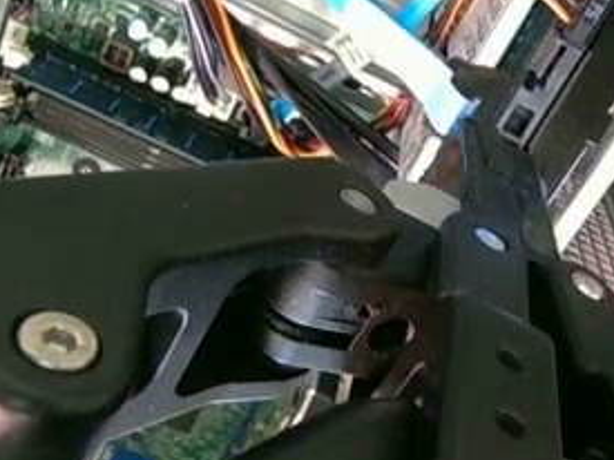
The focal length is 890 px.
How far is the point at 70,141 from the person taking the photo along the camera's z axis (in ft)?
1.244

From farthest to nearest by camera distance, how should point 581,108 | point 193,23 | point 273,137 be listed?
1. point 273,137
2. point 193,23
3. point 581,108

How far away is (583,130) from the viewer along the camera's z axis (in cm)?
21.0

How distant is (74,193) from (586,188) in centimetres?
15.2

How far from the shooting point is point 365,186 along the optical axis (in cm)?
11.9

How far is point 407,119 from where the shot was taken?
294mm

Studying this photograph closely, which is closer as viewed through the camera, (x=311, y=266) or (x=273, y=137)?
(x=311, y=266)

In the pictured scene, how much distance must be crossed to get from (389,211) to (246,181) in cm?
2.1

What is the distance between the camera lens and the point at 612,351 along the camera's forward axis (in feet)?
0.360

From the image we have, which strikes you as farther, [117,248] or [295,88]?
[295,88]

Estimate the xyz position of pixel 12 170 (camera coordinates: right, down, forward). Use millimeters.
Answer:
(-123, -25, 392)

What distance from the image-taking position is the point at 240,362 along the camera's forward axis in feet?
0.381

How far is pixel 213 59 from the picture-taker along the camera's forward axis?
307mm

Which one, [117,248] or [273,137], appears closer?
[117,248]

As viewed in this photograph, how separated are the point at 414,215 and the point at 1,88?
10.96 inches

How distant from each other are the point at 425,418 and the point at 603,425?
2.4cm

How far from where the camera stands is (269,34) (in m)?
0.364

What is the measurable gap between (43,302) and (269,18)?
0.977 ft

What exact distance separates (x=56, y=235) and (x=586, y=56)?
0.153 meters

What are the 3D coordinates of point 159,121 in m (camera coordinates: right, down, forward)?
(-0.057, -0.043, 0.358)

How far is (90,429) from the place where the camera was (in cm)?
7.3

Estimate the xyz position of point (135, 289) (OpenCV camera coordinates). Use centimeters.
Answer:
(-1.6, 0.6, 8.5)

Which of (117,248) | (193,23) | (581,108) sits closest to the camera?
(117,248)
